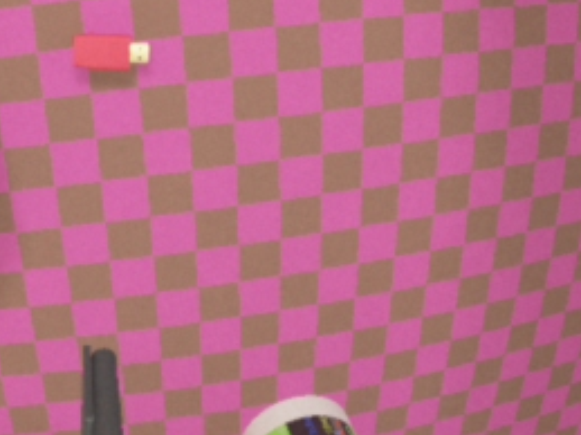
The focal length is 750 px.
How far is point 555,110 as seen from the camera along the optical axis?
0.343m

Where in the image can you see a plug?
(106, 52)

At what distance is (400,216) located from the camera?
341 mm

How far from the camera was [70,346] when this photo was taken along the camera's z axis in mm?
322

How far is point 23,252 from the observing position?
0.970ft

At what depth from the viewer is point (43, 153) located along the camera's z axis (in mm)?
280
